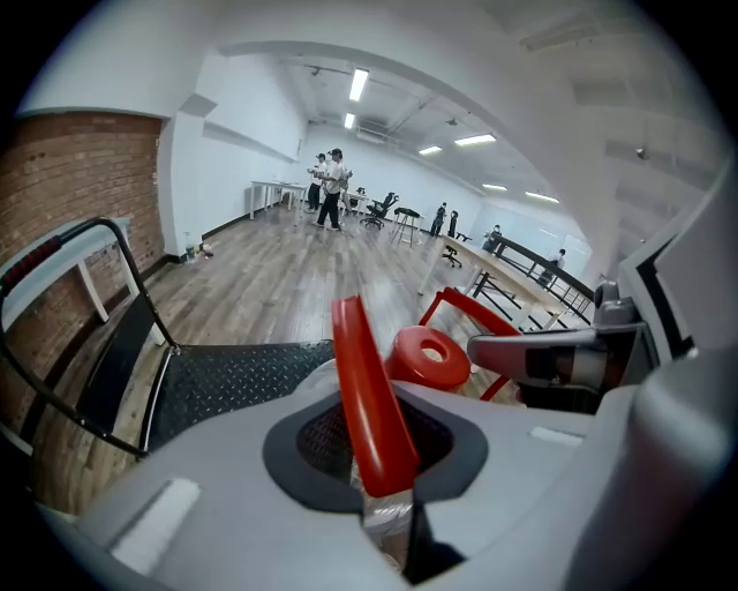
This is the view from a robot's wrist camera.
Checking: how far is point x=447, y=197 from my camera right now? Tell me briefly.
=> 6.02 m from the camera.
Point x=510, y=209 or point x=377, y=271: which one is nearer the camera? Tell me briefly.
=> That's point x=377, y=271.
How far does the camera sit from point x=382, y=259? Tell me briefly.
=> Depth: 2.69 m.
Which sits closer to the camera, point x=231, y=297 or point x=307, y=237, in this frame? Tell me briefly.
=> The closer one is point x=231, y=297.
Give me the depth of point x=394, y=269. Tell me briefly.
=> I'd estimate 2.47 m.
